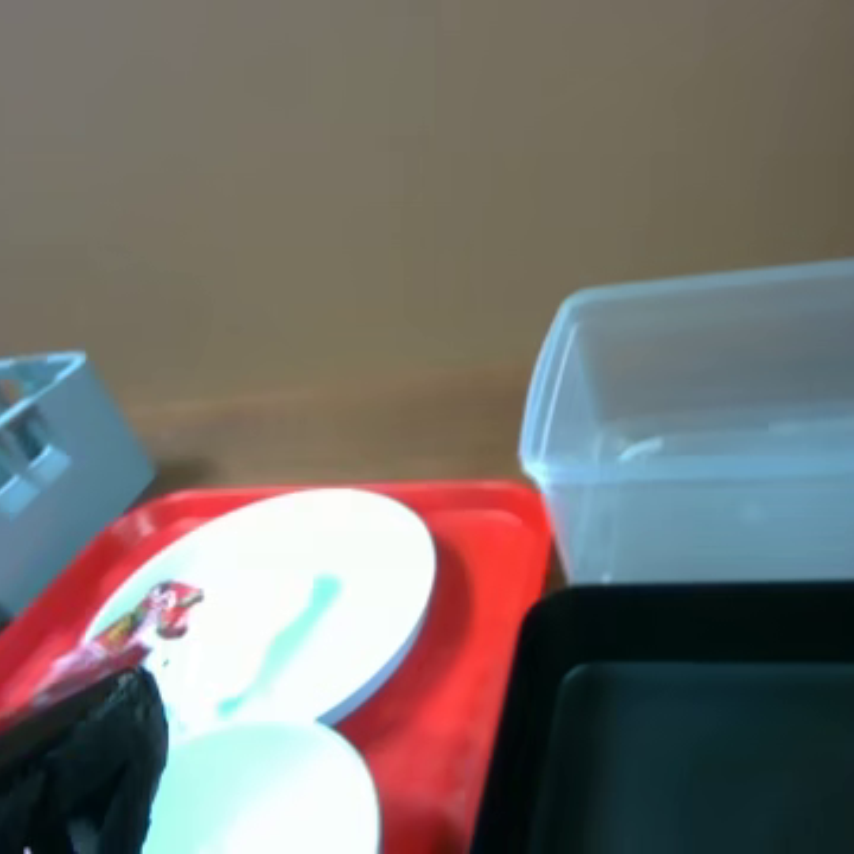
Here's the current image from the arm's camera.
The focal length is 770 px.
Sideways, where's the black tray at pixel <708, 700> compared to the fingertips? 7.2 centimetres right
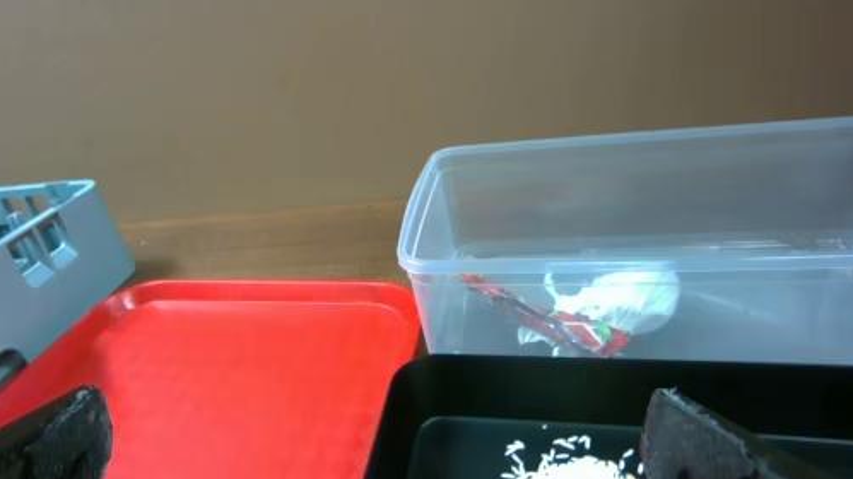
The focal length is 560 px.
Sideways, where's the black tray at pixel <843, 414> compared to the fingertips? 23.4 centimetres right
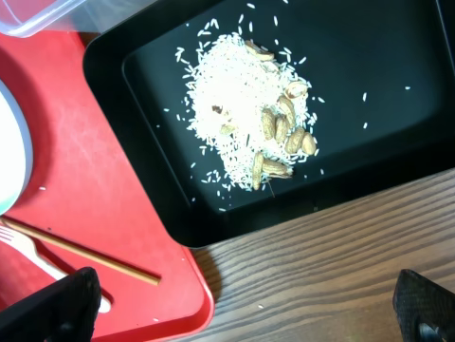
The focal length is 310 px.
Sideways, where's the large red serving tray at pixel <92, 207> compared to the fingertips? 16.4 centimetres left
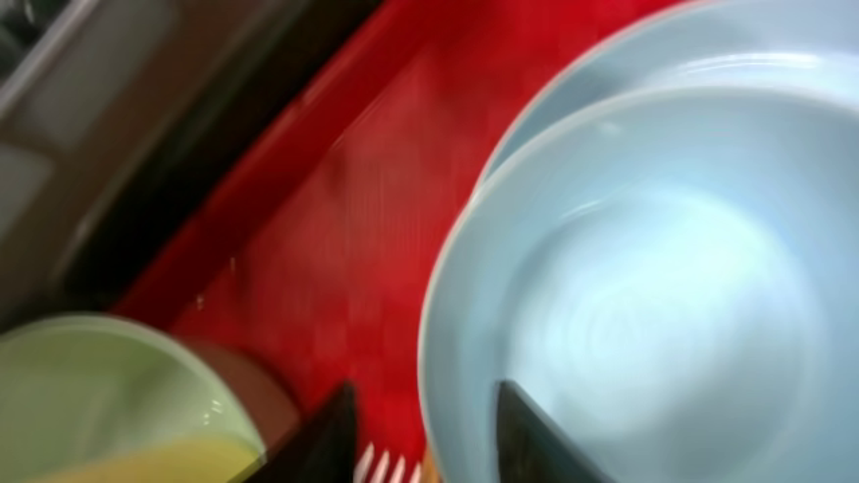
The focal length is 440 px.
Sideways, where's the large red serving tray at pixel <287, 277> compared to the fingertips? 4.9 centimetres left
